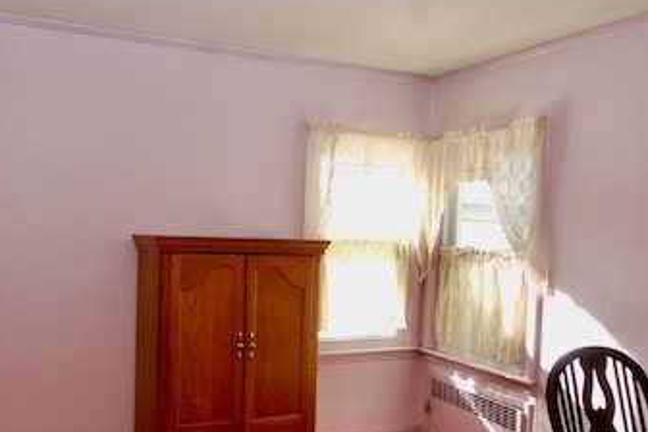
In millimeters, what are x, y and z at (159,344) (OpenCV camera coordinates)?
(-832, 646, 3026)

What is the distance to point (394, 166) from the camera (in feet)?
13.8

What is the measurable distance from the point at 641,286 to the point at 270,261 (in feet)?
5.84

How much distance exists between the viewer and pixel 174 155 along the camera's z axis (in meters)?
3.56

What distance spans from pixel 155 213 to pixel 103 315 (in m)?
0.65

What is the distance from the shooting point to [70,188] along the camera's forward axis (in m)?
3.28

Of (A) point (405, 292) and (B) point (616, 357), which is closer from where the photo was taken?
(B) point (616, 357)

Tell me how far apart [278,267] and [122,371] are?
109cm

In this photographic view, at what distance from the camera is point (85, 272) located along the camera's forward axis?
3.30 m

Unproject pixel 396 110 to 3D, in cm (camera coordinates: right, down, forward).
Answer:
(47, -69, 432)

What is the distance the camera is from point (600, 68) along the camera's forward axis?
3.36 meters

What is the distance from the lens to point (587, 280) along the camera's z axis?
3341 mm

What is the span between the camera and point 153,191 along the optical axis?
3.50 m

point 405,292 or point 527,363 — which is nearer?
point 527,363

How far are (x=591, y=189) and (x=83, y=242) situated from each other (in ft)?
8.79

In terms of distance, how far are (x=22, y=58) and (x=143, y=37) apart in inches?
26.0

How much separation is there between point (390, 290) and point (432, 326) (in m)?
0.42

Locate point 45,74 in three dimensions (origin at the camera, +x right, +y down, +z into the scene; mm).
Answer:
(-1481, -750, 3230)

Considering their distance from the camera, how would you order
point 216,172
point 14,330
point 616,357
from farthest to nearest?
point 216,172 > point 14,330 > point 616,357

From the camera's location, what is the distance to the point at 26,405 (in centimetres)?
314

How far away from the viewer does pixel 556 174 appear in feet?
11.6

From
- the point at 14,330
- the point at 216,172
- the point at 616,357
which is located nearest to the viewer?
the point at 616,357
